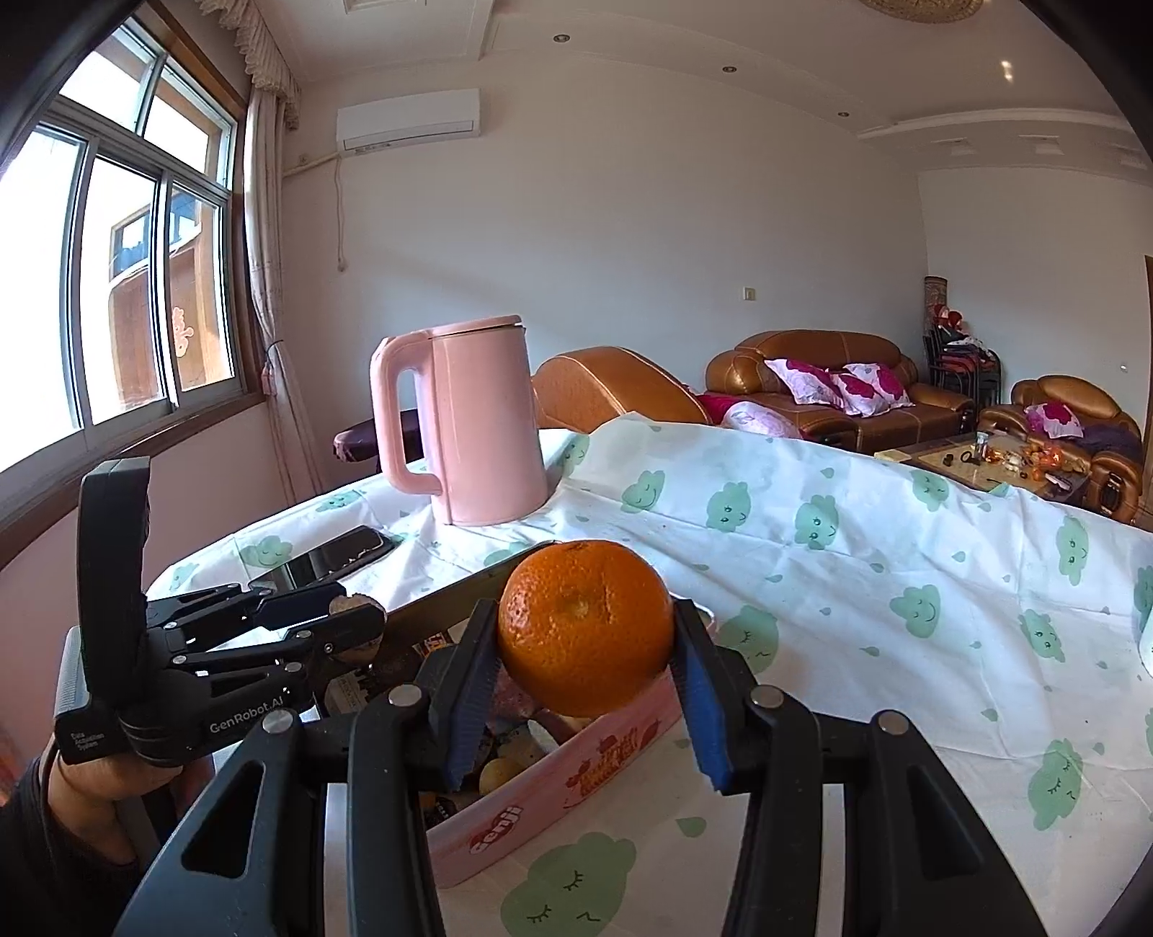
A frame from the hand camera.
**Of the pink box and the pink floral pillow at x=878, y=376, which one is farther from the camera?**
the pink floral pillow

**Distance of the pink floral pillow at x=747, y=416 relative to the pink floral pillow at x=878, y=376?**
1885mm

